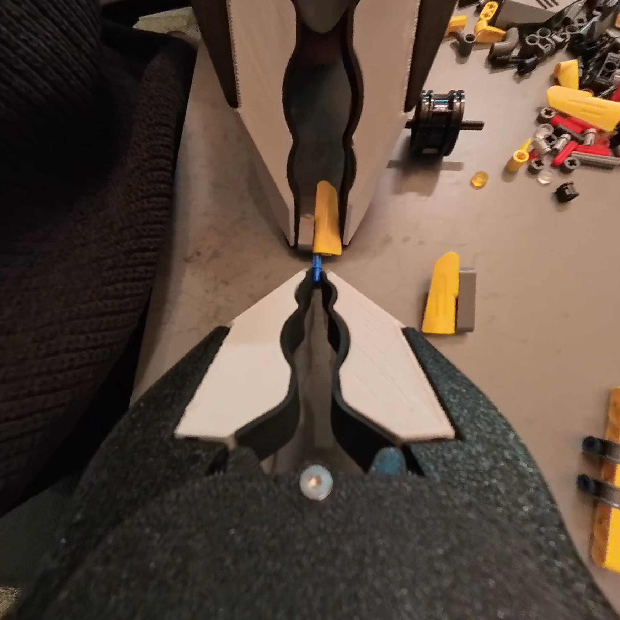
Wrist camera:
Assess if the surface at [42, 230] is at a larger distance from the camera than the surface at [462, 232]. Reply YES or NO. Answer: NO
Assess if the surface at [496, 239] is at a larger distance from the camera than the surface at [357, 92]. Reply YES or NO. Answer: YES
Assess if the surface at [368, 454] is at a larger distance from the camera than the surface at [593, 264]. Reply YES or NO. Answer: NO
camera to the surface at [155, 364] distance pls
[centimetres] Just the number. Answer: 15.9
What is the Euclidean distance between the surface at [496, 239] and the surface at [42, 230]? [centimetres] Just the number. Answer: 20.8
how far is it the surface at [155, 364] to the surface at [462, 232]
[centimetres] Just the number. Answer: 18.0
Tell me the distance between the surface at [368, 454] and the surface at [593, 264]. [centimetres] Just the number. Answer: 15.5
